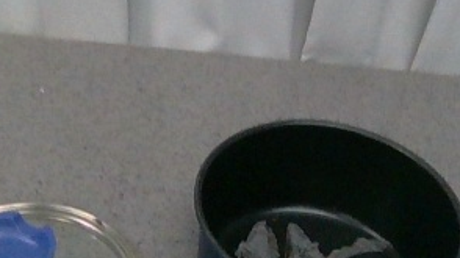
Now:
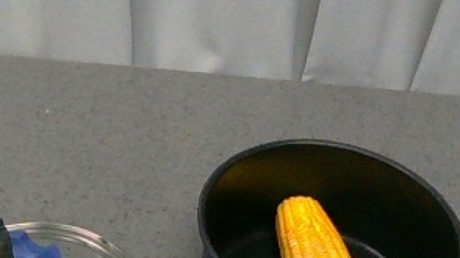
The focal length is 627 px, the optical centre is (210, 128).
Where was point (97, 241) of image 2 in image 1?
[92, 222]
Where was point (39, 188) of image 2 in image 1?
[34, 168]
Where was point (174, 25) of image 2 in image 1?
[171, 3]
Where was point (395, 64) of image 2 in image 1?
[395, 44]
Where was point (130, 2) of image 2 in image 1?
out of view
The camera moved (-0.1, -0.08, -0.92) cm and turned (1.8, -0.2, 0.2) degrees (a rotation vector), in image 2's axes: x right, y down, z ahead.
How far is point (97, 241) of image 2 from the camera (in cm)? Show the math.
In image 1: (92, 222)
Lens distortion: small
With the camera's turn undone = (92, 222) rotated by (-1.8, 0.2, -0.2) degrees = (94, 243)
Parallax in x = 94 - 97 = -3 px, too small to triangulate
Depth ≈ 48.2 cm
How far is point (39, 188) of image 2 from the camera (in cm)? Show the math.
In image 1: (34, 168)
Lens distortion: small
With the camera's turn undone = (34, 168) rotated by (-1.8, 0.2, -0.2) degrees = (36, 188)
Parallax in x = 36 - 39 = -3 px, too small to triangulate
Depth ≈ 54.0 cm
